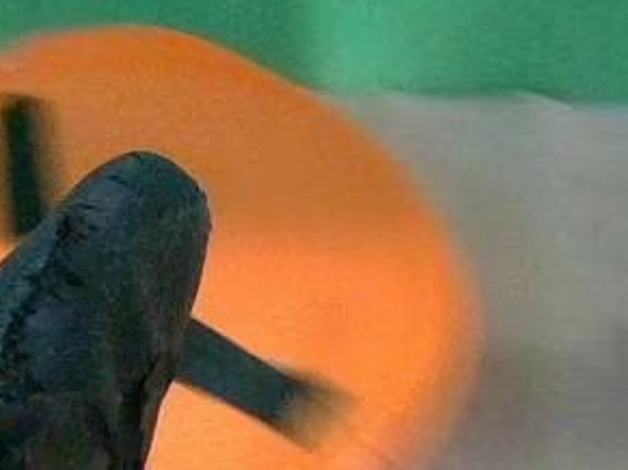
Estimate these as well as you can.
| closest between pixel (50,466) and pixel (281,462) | pixel (50,466) |
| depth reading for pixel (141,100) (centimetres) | 30.0 |
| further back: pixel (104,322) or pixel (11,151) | pixel (11,151) |
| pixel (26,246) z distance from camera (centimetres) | 7.8 |
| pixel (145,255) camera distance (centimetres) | 8.6 |
